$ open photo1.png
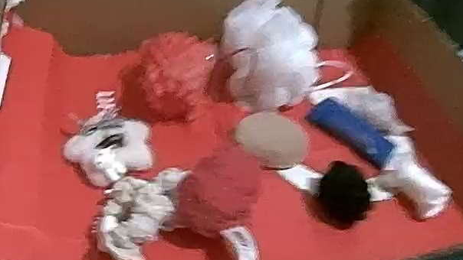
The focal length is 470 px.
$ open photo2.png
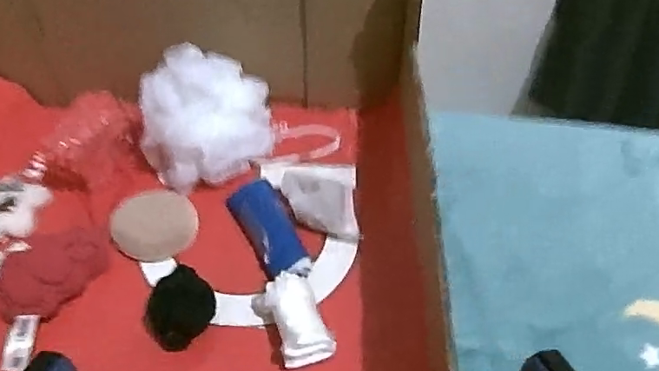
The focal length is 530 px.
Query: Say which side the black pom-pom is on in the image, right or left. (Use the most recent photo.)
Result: left
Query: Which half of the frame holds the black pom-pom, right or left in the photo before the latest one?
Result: right
